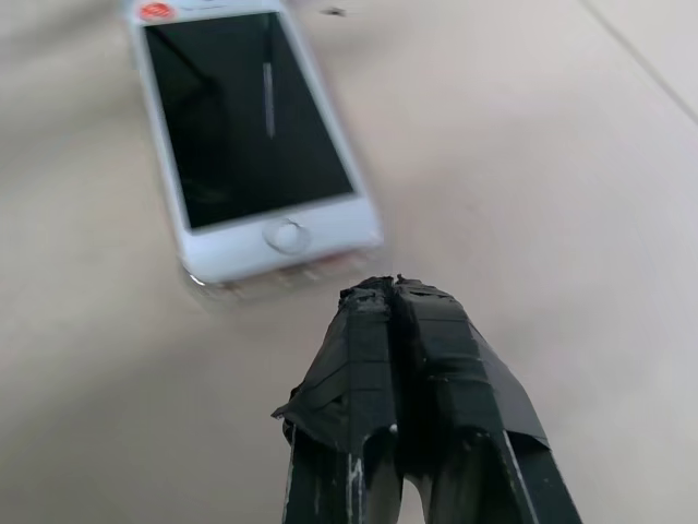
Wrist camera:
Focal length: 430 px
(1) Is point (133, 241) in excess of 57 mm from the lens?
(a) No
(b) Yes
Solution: b
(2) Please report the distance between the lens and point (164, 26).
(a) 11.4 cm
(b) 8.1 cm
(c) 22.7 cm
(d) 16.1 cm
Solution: d
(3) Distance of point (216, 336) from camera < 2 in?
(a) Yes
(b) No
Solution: b
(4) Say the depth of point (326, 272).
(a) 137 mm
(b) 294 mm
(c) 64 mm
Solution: a
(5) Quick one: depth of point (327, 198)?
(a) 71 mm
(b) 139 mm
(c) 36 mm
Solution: b
